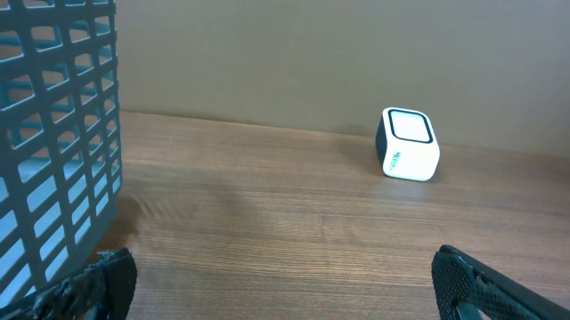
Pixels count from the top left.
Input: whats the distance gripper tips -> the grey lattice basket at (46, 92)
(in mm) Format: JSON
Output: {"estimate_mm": 184}
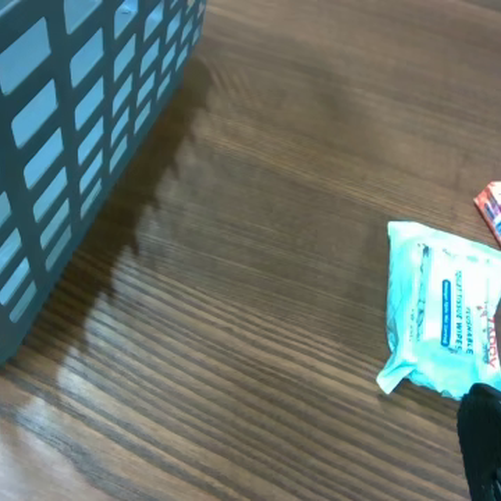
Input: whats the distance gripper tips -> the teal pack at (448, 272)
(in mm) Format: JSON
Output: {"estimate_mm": 229}
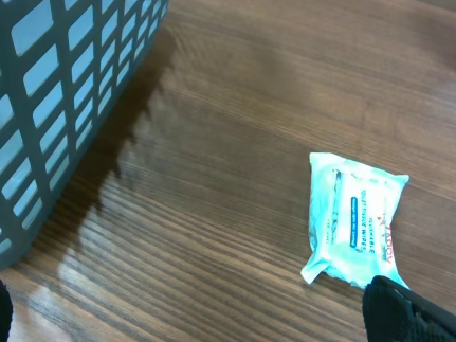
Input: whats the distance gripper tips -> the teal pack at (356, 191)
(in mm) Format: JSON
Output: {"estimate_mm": 229}
